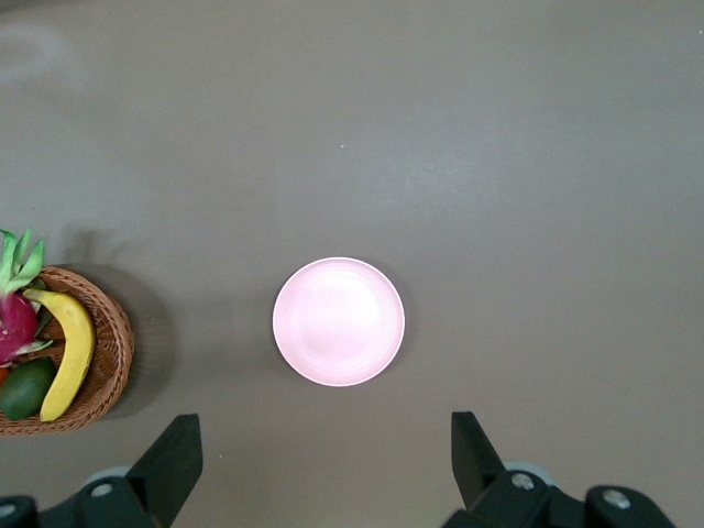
If x were measured leftward from the right edge, which of the banana and the image centre would have the higher x, the centre or the object? Answer: the object
Starting from the centre of the picture, which direction leads toward the wicker basket at (106, 378), left or right? Answer: left
If you stood where the camera is, facing the same way, which way, left or right, would you turn your head to look straight at the banana? Answer: left
